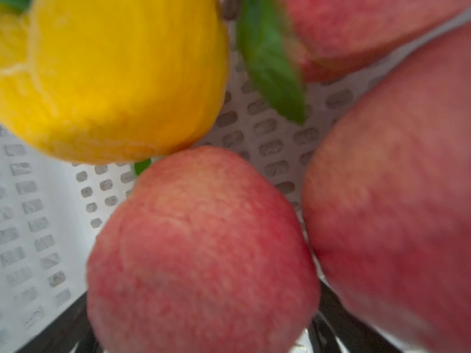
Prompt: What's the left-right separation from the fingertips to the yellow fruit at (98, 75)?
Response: Left by 1.2 in.

